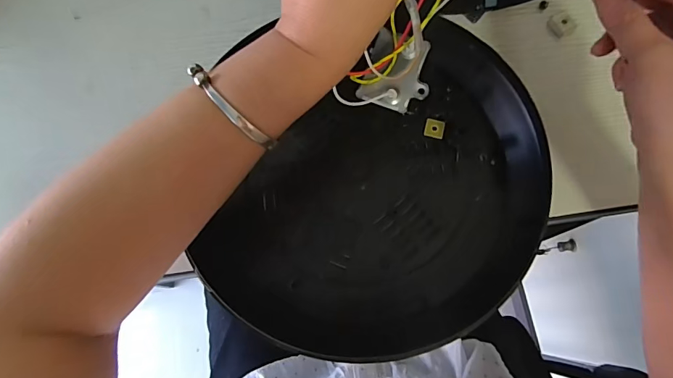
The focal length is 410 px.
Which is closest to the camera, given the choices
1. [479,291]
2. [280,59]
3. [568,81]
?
[280,59]

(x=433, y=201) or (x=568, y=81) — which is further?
(x=568, y=81)

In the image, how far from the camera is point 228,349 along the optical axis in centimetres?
51.2

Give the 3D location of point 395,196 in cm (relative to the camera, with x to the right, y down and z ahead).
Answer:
(4.5, 0.6, 31.0)

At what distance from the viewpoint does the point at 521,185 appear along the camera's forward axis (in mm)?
290

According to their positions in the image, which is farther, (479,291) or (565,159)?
(565,159)

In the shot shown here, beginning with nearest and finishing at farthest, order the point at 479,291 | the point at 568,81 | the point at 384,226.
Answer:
1. the point at 479,291
2. the point at 384,226
3. the point at 568,81

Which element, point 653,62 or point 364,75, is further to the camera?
point 364,75

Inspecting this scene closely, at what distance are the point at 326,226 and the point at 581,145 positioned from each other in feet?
0.693

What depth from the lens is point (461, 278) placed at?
0.922ft

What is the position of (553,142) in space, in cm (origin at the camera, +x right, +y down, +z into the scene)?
(17.5, -3.8, 33.1)

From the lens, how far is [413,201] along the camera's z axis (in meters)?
0.308

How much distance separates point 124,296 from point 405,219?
188 millimetres

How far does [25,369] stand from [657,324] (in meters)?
0.369

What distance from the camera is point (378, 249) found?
0.972 ft

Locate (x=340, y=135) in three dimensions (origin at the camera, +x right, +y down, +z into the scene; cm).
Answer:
(0.3, -4.3, 32.6)

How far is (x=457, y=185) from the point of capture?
30.7 centimetres

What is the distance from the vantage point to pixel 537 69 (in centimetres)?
34.9

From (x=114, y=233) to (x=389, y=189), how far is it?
0.190m

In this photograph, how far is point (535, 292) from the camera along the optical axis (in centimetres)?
89.2

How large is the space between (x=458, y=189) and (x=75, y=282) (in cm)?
24.4

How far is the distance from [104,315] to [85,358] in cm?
2.1

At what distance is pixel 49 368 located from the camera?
0.182 metres
